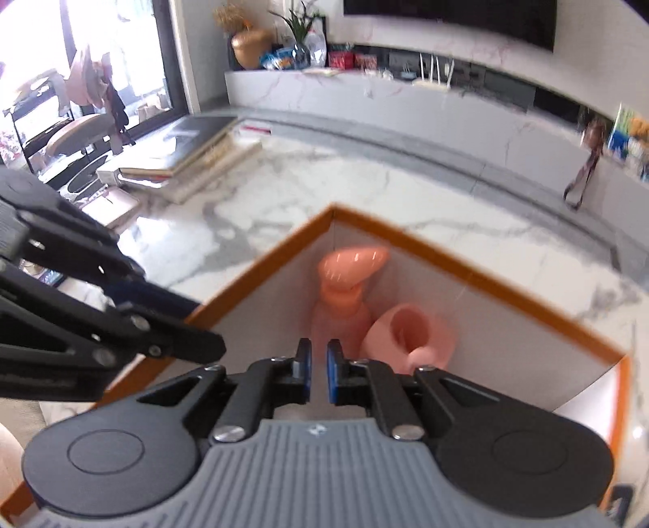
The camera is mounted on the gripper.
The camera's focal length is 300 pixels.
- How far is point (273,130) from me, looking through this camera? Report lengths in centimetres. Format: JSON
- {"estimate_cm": 170}
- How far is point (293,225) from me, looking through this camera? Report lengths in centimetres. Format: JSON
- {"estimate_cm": 37}
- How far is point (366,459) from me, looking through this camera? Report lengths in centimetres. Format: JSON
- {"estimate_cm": 5}
